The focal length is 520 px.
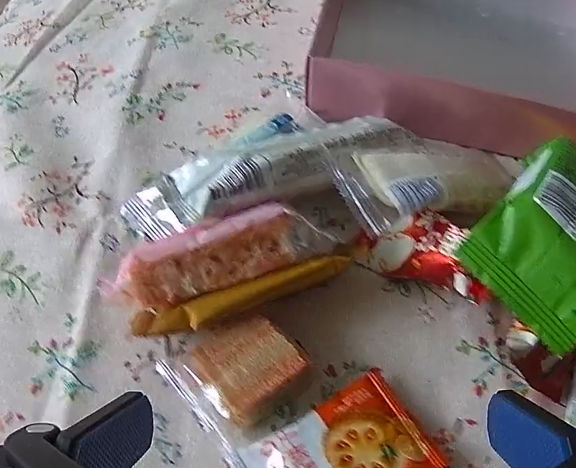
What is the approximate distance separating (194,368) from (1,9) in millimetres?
1271

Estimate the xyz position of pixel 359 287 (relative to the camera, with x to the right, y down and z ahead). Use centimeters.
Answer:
(3.3, 2.5, 23.6)

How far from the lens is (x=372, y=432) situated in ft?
0.615

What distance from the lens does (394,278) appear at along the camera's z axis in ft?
0.782

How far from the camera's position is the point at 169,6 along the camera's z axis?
38.8 cm

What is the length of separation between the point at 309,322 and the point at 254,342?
0.107 ft

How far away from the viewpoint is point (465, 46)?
36.1cm

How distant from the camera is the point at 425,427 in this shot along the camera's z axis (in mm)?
197

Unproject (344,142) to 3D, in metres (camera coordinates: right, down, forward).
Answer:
(0.026, -0.043, 0.241)

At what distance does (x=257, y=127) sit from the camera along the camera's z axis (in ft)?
0.898

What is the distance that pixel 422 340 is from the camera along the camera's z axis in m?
0.220

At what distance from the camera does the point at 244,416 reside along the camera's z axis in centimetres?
18.8

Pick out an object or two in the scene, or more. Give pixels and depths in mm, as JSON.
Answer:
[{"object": "pink cardboard box", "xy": [469, 111], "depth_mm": 275}, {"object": "orange-and-white biscuit packet", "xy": [340, 453], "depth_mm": 182}]

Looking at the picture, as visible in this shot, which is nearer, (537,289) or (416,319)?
(537,289)

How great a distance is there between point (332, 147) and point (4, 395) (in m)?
0.192

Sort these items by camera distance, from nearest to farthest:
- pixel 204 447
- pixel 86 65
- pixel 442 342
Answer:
pixel 204 447 → pixel 442 342 → pixel 86 65

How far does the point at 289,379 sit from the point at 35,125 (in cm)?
24.1
